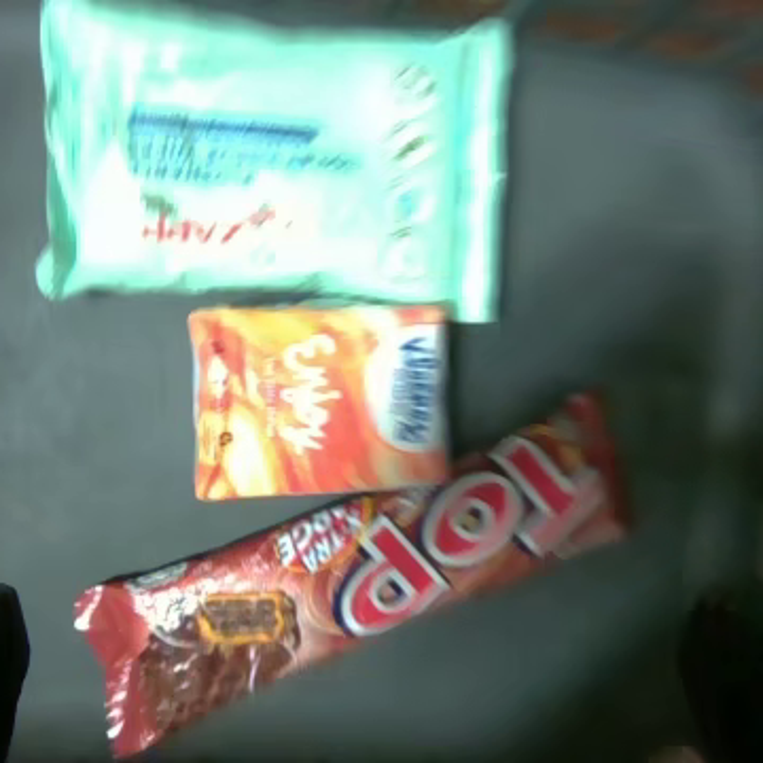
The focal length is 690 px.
up/down move to align with the red snack packet @ (200, 628) (tool frame) (cm; count up as positive) ... -8.5
up/down move to align with the pale green plastic wipes packet @ (280, 155) (tool frame) (cm; positive means up) ... 4.5
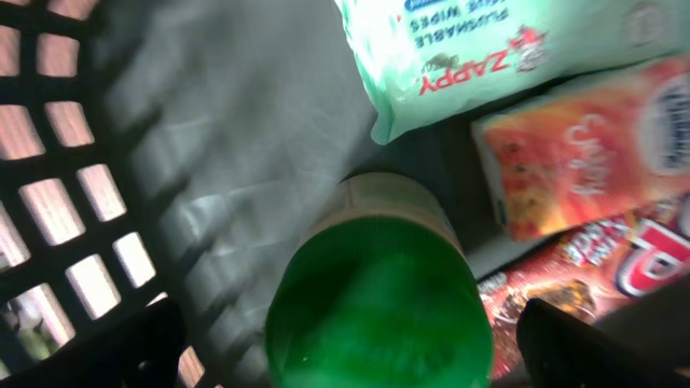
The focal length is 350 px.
up/down move to align with the pale green plastic wipes packet @ (451, 53) (tool frame) (cm; use signs: + is up) ... 6.2
